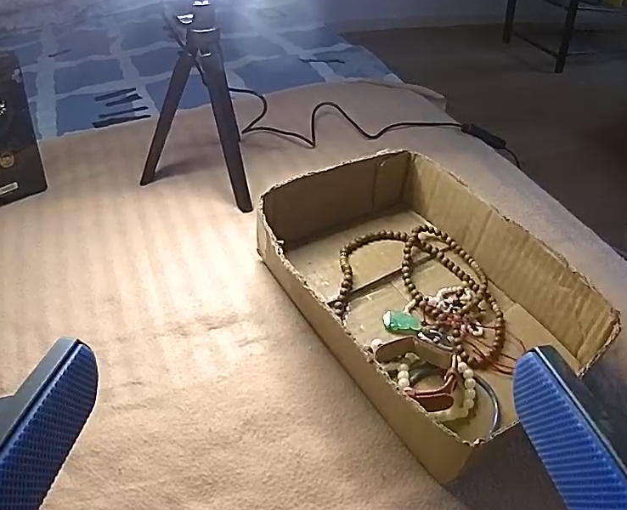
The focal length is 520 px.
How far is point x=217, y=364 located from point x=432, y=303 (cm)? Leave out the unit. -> 17.1
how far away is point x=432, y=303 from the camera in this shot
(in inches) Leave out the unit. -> 16.0
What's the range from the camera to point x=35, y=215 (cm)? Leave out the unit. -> 48.3
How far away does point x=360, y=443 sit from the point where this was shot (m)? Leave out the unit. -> 0.327
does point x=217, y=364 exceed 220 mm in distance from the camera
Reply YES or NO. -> YES
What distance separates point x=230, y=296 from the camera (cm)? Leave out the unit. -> 42.0
